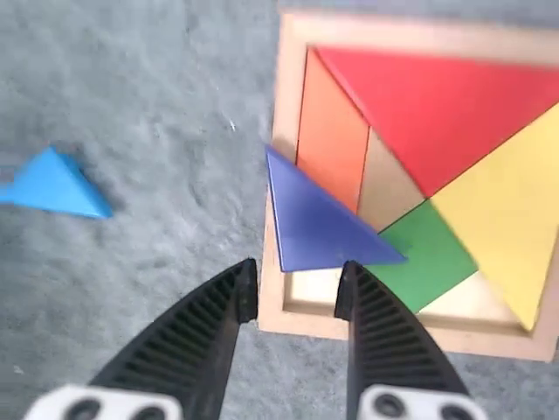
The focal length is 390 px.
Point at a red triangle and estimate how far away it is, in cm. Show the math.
Position in the image: (445, 104)
Endpoints: (423, 192), (436, 57)
Span in the image = √((436 − 423)² + (192 − 57)²) = 136 px
True span ≈ 4.8 cm
Depth = focal length × true span / span in the image = 390 × 4.8 / 136 = 13.8 cm
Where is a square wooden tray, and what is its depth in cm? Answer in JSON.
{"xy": [288, 104], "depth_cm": 14.7}
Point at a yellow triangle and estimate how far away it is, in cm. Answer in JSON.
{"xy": [514, 210], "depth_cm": 14.9}
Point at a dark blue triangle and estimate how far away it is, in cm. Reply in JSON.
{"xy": [318, 227], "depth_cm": 14.8}
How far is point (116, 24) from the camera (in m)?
0.152
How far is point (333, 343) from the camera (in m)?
0.174
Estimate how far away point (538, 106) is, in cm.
14.0
